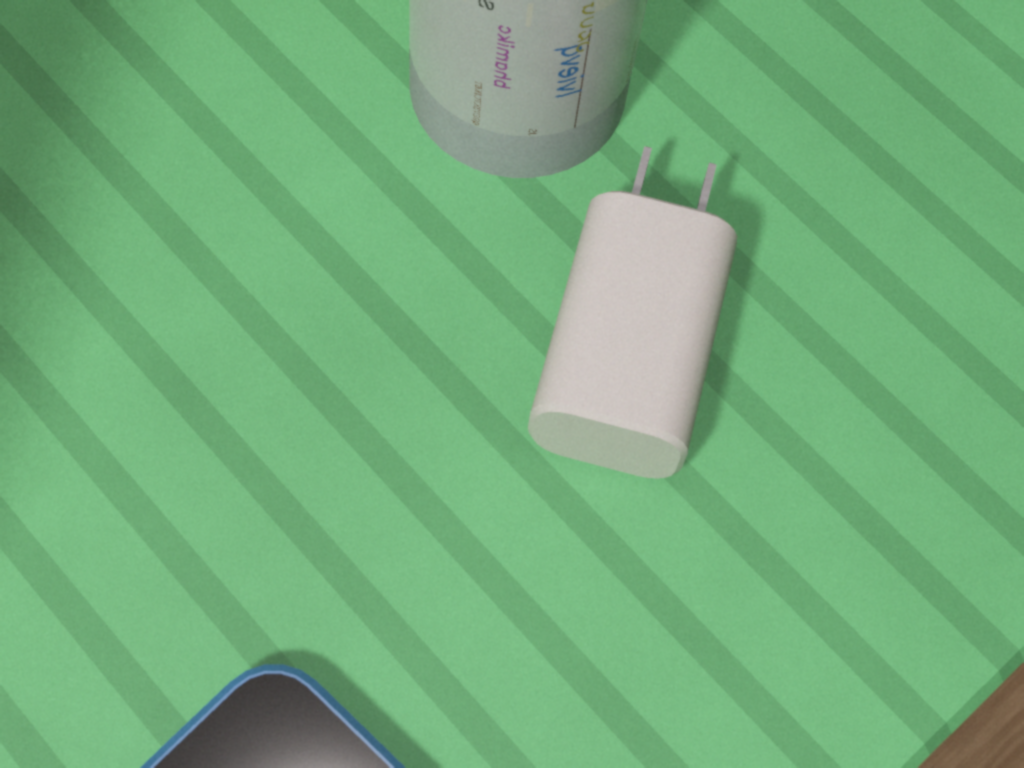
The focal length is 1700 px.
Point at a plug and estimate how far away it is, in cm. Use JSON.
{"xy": [634, 332], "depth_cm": 29.9}
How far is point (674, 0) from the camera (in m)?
0.36
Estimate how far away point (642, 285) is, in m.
0.30
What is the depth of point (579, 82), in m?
0.31
